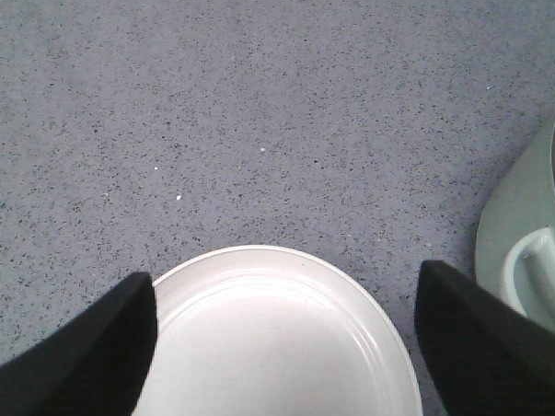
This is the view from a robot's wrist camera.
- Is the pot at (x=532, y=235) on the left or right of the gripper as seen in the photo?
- right
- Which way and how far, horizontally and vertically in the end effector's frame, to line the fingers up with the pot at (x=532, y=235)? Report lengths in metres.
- right: 0.120 metres, then down: 0.032 metres
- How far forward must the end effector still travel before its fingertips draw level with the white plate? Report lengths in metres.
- about 0.145 metres
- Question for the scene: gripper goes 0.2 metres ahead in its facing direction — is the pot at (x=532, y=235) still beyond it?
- nope
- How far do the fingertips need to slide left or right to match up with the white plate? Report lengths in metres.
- left: 0.004 metres
